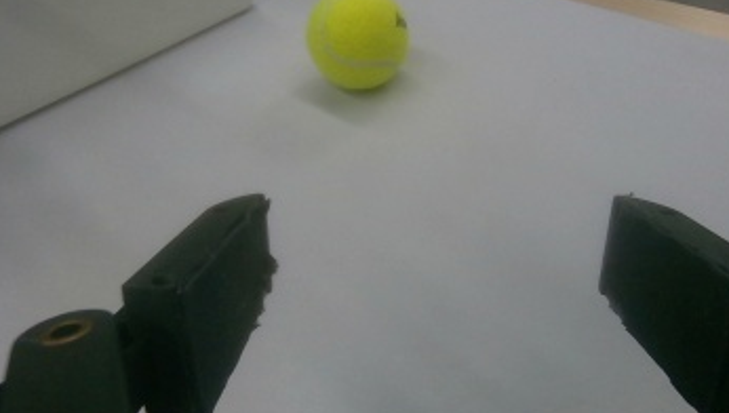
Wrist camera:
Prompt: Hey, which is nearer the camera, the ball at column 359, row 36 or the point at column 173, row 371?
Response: The point at column 173, row 371

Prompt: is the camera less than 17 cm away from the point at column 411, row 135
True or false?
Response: False

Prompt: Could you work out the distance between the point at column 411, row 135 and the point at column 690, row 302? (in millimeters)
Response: 220 mm

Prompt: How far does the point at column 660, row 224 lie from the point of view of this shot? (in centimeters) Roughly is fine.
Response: 8 cm

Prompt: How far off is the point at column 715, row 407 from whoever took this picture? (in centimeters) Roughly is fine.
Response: 7 cm

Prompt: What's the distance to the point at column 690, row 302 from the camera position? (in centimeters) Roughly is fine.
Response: 7 cm

